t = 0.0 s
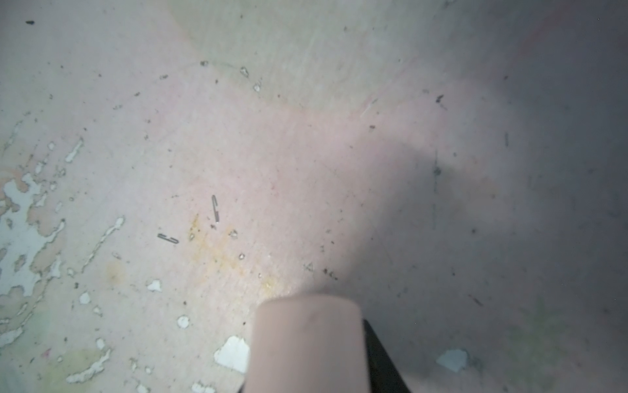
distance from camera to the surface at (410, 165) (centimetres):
9.1
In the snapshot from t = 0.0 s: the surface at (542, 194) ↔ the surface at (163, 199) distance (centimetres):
16.7
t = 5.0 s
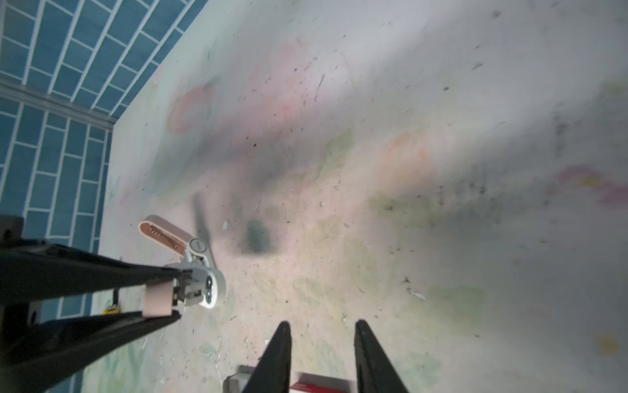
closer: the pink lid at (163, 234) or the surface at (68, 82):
pink lid at (163, 234)
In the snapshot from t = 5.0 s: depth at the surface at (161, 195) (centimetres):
40.5
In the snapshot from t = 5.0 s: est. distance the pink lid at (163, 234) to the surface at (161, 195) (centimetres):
16.4
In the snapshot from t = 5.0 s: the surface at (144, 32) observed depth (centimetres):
48.6
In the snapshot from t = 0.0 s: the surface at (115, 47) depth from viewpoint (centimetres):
11.2
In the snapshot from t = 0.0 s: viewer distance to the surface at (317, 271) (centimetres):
10.1
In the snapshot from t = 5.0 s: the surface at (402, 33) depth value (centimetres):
17.9
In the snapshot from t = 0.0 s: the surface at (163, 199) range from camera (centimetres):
11.2
